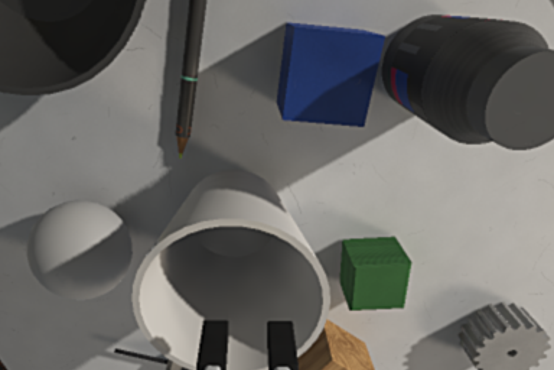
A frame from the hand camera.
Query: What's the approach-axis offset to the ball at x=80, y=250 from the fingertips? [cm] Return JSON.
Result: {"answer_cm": 5.8}
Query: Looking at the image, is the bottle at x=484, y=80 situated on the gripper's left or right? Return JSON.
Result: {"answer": "right"}
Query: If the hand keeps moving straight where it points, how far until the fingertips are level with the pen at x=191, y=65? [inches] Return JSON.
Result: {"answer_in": 3.9}
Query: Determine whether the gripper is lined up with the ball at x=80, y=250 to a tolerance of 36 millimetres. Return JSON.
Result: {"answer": false}
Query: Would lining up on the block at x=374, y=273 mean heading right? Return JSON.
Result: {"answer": true}
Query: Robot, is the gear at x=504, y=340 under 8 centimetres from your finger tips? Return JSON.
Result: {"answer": false}
